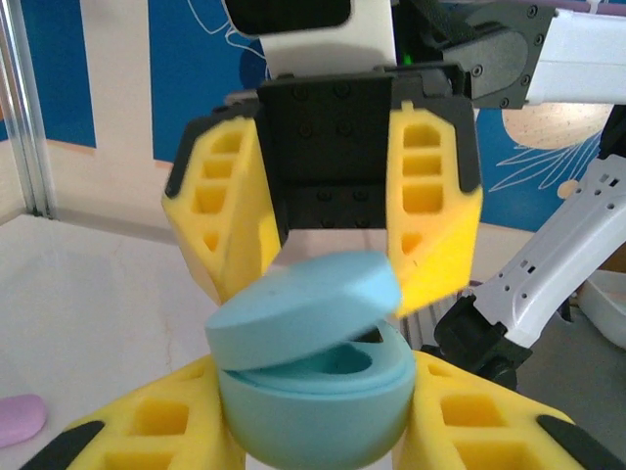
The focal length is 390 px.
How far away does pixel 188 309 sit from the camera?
558 mm

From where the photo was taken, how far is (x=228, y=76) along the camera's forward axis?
0.629 m

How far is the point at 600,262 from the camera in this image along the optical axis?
36.1cm

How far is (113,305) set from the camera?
1.780 feet

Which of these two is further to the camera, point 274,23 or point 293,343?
point 274,23

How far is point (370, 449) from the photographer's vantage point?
6.5cm

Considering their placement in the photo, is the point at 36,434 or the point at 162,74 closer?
the point at 36,434

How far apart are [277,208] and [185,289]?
0.485m

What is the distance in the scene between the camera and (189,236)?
10.8 cm

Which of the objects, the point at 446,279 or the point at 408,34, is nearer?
the point at 446,279

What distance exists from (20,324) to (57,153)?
1.241ft

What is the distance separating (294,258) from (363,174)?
61.7 centimetres

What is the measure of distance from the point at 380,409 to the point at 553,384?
24.14 inches

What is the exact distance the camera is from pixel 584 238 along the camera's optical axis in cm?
34.7

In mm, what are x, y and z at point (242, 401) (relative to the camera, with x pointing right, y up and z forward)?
(-12, -28, 64)

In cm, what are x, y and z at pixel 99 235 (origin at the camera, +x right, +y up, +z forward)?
(-38.7, -0.2, 69.0)

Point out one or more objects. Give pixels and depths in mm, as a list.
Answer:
- lid [304,305]: 63 mm
- lilac case [20,419]: 357 mm

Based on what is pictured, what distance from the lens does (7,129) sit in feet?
2.216
